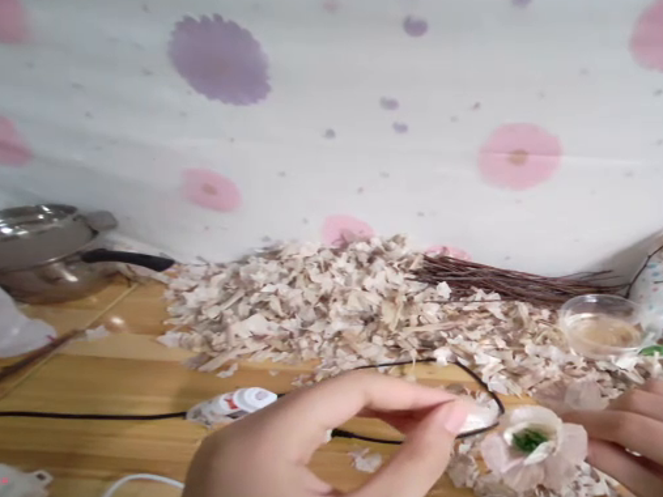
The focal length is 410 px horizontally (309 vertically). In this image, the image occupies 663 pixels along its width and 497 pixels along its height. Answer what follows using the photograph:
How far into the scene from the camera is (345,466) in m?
0.351

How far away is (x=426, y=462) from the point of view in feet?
0.358

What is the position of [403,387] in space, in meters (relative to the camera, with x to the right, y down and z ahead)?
(0.023, 0.062, 0.130)

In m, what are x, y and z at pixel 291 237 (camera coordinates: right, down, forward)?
(-0.047, -0.015, 0.630)

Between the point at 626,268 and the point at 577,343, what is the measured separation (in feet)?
0.644

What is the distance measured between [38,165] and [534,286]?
26.00 inches

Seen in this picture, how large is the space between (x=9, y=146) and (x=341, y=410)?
2.215 ft

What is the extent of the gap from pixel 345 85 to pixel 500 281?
33.5 centimetres

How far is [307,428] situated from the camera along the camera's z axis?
0.371 feet

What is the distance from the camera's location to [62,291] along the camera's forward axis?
0.666 meters

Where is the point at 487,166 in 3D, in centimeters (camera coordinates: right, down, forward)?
(17.9, -12.4, 47.0)

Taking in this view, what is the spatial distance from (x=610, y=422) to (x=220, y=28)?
0.515m

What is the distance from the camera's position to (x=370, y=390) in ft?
0.418

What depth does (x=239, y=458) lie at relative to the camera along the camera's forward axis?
0.106 meters

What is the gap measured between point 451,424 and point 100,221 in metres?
0.637

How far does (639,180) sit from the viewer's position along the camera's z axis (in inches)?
16.58

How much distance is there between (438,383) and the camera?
0.419 m

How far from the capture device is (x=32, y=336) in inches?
23.11
